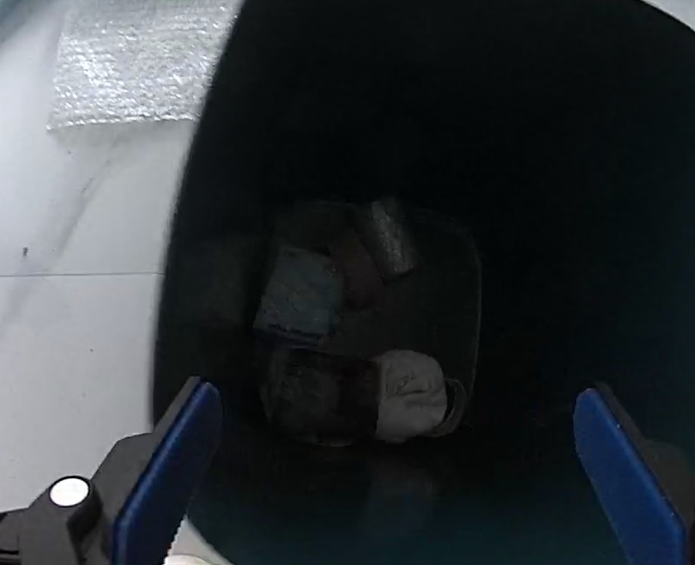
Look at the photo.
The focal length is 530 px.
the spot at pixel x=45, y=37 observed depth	41cm
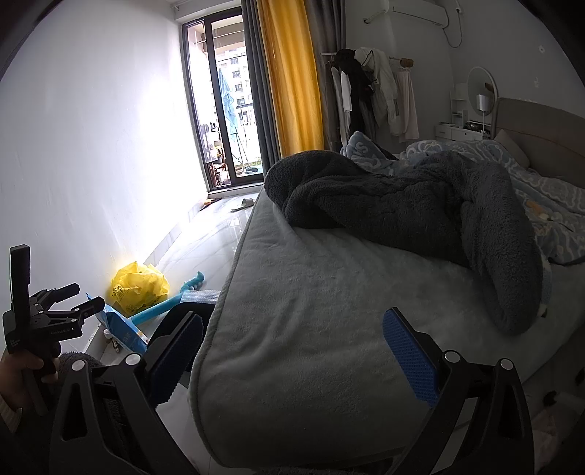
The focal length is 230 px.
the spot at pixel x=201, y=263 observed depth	131cm
